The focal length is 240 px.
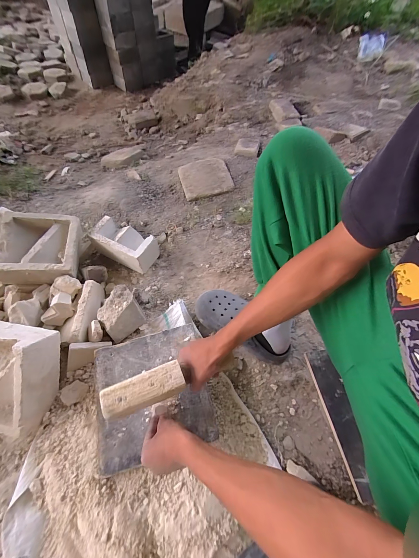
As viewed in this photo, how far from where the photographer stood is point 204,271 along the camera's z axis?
783 millimetres

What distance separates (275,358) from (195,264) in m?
0.37

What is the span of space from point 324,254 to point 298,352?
395mm

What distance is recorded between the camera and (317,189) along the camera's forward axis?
0.39m

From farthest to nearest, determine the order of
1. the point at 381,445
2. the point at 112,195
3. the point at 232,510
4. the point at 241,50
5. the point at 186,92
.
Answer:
the point at 241,50 > the point at 186,92 > the point at 112,195 > the point at 381,445 > the point at 232,510

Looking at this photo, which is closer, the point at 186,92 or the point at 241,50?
the point at 186,92

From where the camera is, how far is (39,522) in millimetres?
470

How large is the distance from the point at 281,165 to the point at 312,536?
442 mm

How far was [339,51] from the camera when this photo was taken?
162.6 cm

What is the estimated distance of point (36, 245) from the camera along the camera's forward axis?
0.65 metres

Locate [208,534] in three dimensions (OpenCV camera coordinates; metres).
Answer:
(-0.004, 0.440, 0.449)

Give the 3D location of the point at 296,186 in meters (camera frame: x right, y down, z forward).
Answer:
(0.142, -0.156, 0.389)

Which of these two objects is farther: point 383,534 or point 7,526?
point 7,526

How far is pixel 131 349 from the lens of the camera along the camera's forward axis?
0.58m

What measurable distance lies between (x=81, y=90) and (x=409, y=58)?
2.35m

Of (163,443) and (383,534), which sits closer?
(383,534)

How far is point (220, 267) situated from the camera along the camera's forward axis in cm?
78.5

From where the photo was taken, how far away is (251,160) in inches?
40.01

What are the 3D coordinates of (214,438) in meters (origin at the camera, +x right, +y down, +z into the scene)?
(0.007, 0.318, 0.508)

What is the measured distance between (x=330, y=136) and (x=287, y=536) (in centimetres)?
137.0

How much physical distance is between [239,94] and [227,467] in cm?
172.3

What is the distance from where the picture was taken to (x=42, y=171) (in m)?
1.30

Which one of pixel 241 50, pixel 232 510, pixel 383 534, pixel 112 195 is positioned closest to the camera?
pixel 383 534
